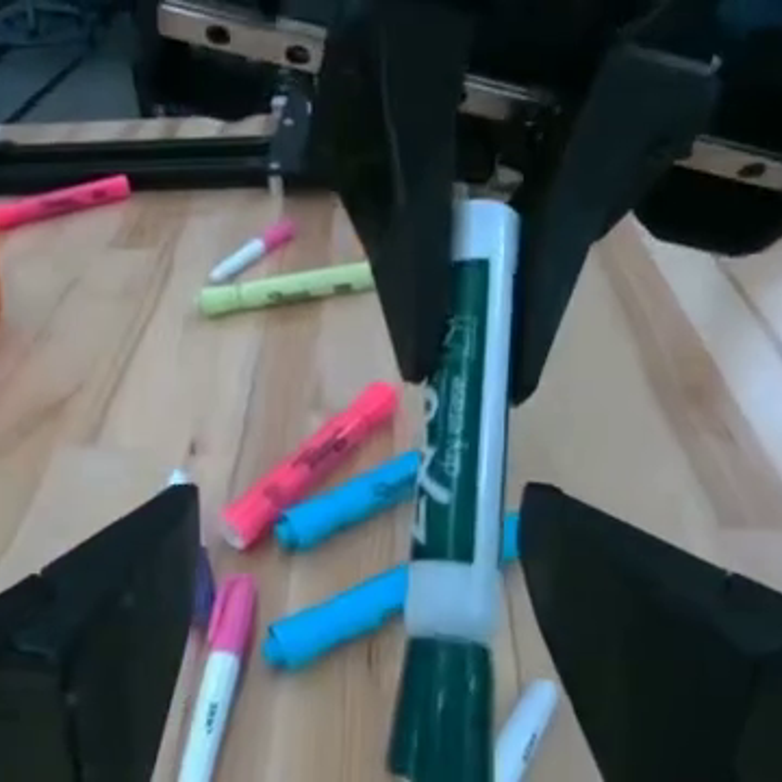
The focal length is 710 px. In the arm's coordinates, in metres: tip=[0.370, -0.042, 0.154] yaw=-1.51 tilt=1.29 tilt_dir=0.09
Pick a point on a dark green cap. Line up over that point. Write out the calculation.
Dark green cap: pixel (442, 720)
Spot straight below the gripper: below the image
Error right in the image ~ 0.010 m
Error up in the image ~ -0.017 m, after correcting for the viewing angle (in raw pixels, the point is above the landing spot)
Image right, in the arm's axes = (cos(yaw), sin(yaw)) = (cos(-1.51), sin(-1.51)) = (0.061, -0.998)
Image up, in the arm's axes = (-sin(yaw), cos(yaw)) = (0.998, 0.061)
Move = error right * image right + error up * image up = 0.010 * (0.061, -0.998) + (-0.017) * (0.998, 0.061) = (-0.016, -0.011) m
Target = tip + move = (0.370, -0.042) + (-0.016, -0.011) = (0.354, -0.053) m
Length of the move = sqrt((-0.016)**2 + (-0.011)**2) = 0.019 m
Lined up before moving (within 0.02 m)? 0.019 < 0.02, so yes
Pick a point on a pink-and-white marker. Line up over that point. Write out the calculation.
Pink-and-white marker: pixel (279, 235)
Spot straight below the gripper: below the image
Error right in the image ~ -0.043 m
Error up in the image ~ 0.416 m
Image right, in the arm's axes = (cos(yaw), sin(yaw)) = (cos(-1.51), sin(-1.51)) = (0.061, -0.998)
Image up, in the arm's axes = (-sin(yaw), cos(yaw)) = (0.998, 0.061)
Move = error right * image right + error up * image up = -0.043 * (0.061, -0.998) + 0.416 * (0.998, 0.061) = (0.413, 0.068) m
Target = tip + move = (0.370, -0.042) + (0.413, 0.068) = (0.783, 0.026) m
Length of the move = sqrt(0.413**2 + 0.068**2) = 0.419 m
Lined up before moving (within 0.02 m)? 0.419 >= 0.02, so no
